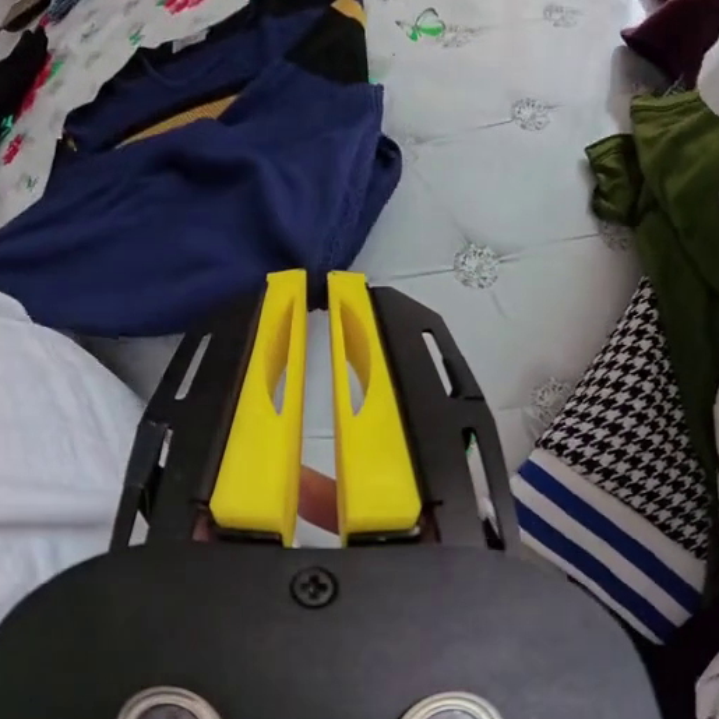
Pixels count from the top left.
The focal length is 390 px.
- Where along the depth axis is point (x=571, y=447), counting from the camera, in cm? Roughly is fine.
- Estimated at 23 cm.
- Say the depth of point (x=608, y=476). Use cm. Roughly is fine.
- I'd estimate 21 cm.
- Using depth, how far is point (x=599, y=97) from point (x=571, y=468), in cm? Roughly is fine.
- About 31 cm apart.
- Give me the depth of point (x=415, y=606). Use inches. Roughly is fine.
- I'd estimate 2 in.
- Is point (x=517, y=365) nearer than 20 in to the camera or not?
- Yes.
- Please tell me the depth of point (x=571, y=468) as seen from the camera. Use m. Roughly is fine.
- Its depth is about 0.23 m.
